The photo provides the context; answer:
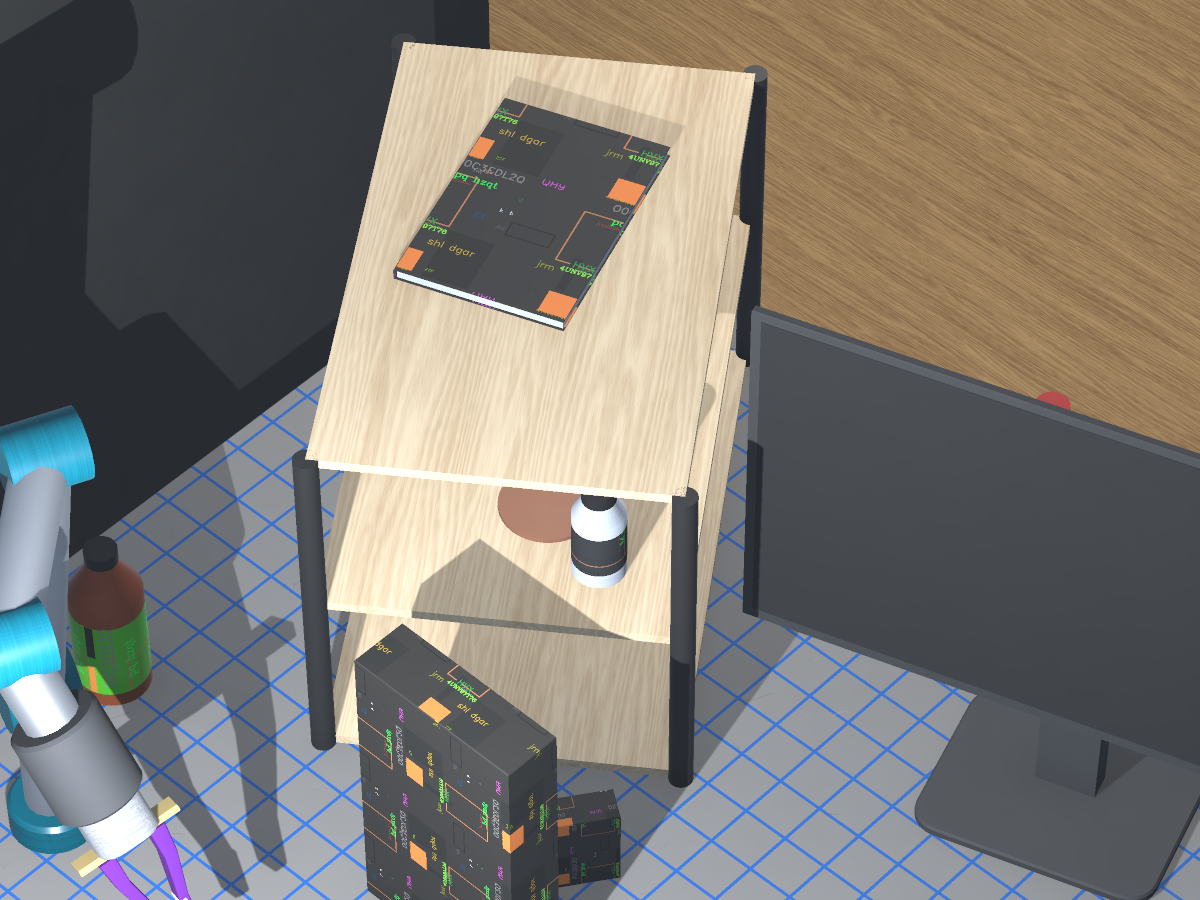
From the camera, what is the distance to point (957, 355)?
18.286ft

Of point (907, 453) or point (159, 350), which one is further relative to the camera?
point (159, 350)

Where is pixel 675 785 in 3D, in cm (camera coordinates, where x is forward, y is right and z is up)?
(431.8, 6.5, -28.9)

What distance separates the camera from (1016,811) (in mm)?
4288

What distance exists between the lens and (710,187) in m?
4.30

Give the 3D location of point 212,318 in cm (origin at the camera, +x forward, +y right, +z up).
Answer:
(467.3, -36.1, 12.3)

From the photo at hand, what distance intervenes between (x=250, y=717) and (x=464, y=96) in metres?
0.57

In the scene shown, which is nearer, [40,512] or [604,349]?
[40,512]

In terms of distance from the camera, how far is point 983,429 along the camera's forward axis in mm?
4021

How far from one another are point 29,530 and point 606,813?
2.183 ft

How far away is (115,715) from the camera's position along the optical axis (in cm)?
437.5

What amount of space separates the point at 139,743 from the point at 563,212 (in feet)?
1.95

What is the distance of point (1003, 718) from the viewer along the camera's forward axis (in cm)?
435.8

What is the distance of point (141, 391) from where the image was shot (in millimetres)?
4646

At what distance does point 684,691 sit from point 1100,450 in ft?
1.50

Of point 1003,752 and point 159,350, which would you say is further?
point 159,350

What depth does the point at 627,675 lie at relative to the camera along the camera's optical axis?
4393mm
